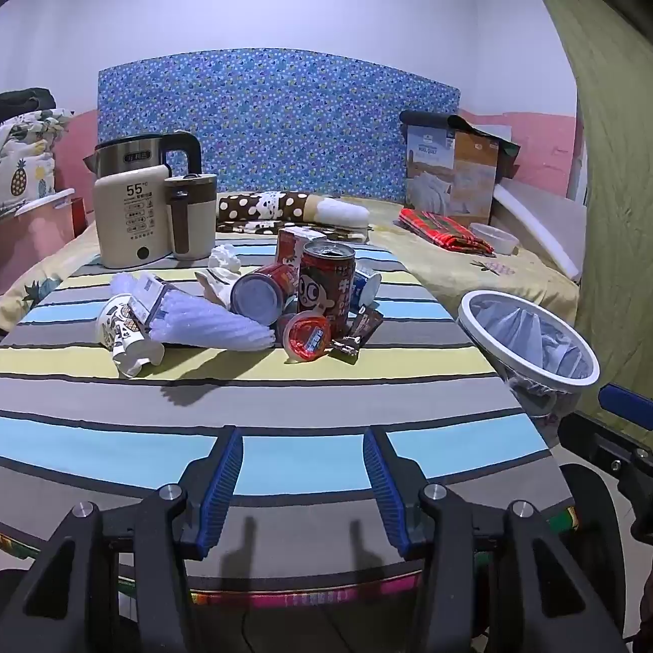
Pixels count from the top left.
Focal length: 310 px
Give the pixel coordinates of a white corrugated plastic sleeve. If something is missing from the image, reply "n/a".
(213, 321)

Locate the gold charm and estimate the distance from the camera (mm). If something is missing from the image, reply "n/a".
n/a

